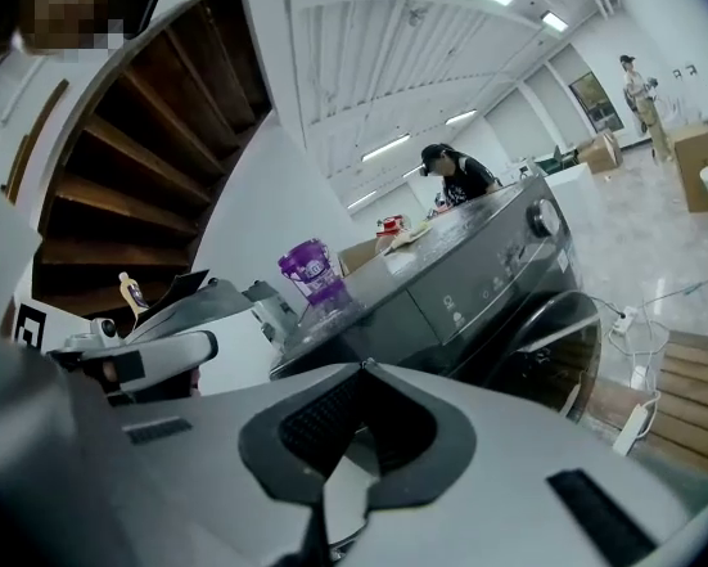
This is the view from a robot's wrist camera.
Q1. Depth to the black cap at pixel 433,152, please. Measure in cm. Round it. Answer in a sentence.
A1. That's 116 cm.

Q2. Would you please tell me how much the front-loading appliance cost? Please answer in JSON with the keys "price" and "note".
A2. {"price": null, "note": "I'm sorry, but the price can't be told from this photo."}

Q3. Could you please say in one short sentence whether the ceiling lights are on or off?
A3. The ceiling lights are on.

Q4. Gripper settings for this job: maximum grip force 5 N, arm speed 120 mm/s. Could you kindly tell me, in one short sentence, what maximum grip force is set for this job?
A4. The maximum grip force is set to 5 N.

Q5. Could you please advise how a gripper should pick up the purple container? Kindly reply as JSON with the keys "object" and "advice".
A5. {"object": "purple container", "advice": "Approach slowly, grip it gently but firmly by the rim or sides, and keep it level while lifting in case there is something inside."}

